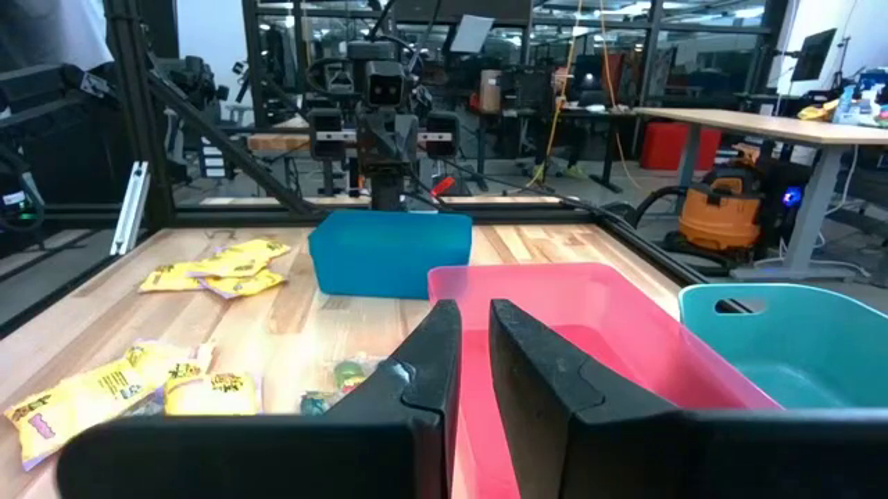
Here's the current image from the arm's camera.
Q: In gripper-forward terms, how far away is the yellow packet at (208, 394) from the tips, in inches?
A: The yellow packet at (208, 394) is 6.8 inches ahead.
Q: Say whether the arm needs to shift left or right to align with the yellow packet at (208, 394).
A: The yellow packet at (208, 394)? left.
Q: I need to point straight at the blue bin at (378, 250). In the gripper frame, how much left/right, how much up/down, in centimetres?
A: To center the blue bin at (378, 250) on the tool axis, the gripper moves 8.2 centimetres left and 12.1 centimetres down.
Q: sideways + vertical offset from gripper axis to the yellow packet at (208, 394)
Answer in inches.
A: Move the gripper 7.1 inches left and 6.3 inches down.
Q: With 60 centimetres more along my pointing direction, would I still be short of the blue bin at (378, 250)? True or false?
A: false
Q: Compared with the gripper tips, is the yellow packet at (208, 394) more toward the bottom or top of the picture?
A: The yellow packet at (208, 394) is closer to the bottom edge than the gripper tips.
